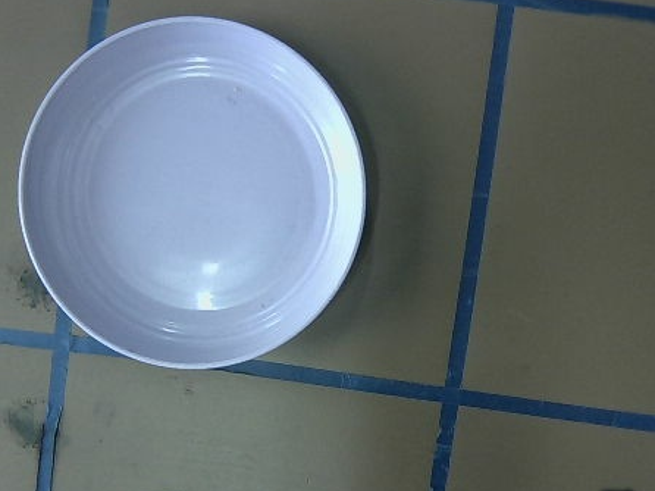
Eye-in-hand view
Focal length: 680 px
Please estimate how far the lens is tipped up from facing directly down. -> 3°
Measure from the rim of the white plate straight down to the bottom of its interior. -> 22 millimetres
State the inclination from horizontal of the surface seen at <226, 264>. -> 1°
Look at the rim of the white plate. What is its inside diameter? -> 192 millimetres
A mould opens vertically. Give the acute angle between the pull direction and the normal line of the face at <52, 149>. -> 34°
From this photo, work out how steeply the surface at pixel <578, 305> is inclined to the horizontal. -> 0°
